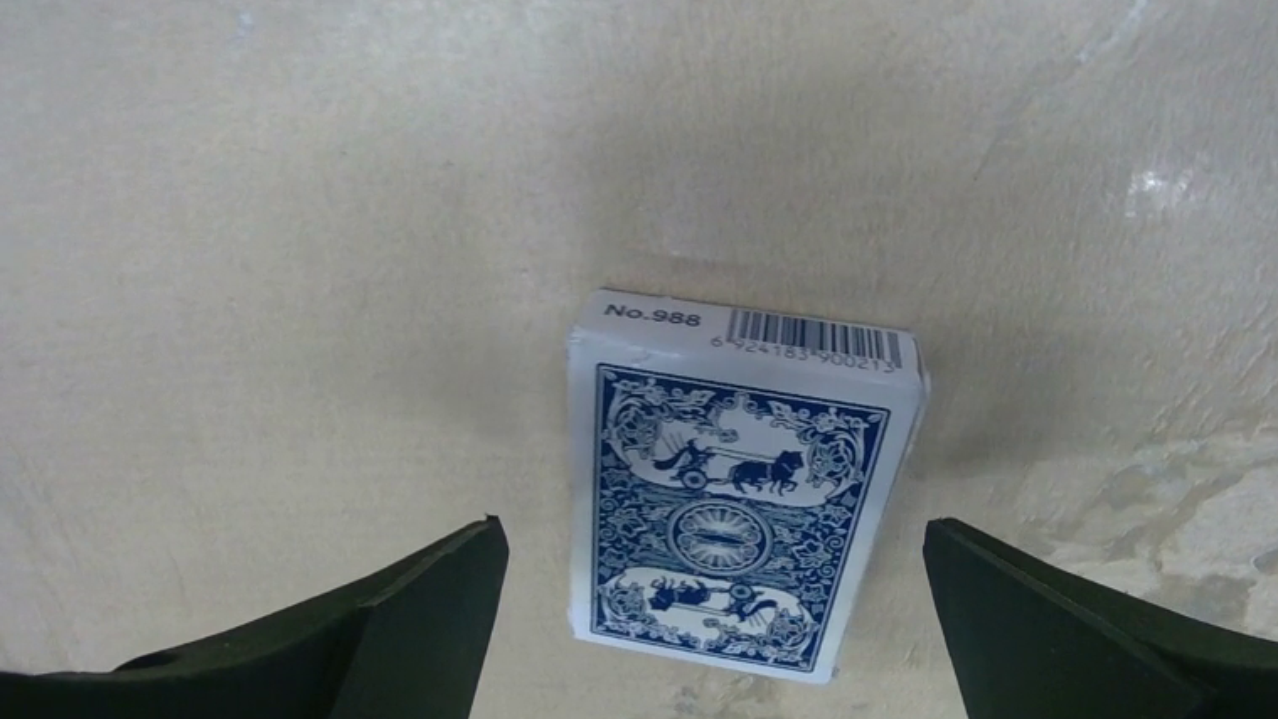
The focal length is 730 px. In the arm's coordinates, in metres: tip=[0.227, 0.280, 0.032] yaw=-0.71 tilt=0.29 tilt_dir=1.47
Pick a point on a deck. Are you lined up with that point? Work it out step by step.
Deck: pixel (736, 489)
Where the gripper would land: (720, 512)
Gap right in the image ≈ 0.003 m
Gap up in the image ≈ 0.007 m
Image right, in the arm's axes = (cos(yaw), sin(yaw)) = (cos(-0.71), sin(-0.71)) = (0.758, -0.652)
Image up, in the arm's axes = (-sin(yaw), cos(yaw)) = (0.652, 0.758)
Move = gap right × image right + gap up × image up = 0.003 × (0.758, -0.652) + 0.007 × (0.652, 0.758) = (0.007, 0.003) m
New position = tip + move = (0.227, 0.280) + (0.007, 0.003) = (0.234, 0.283) m
Length of the move = √(0.007² + 0.003²) = 0.008 m
Lined up (within 0.02 m)? 0.008 < 0.02, so yes
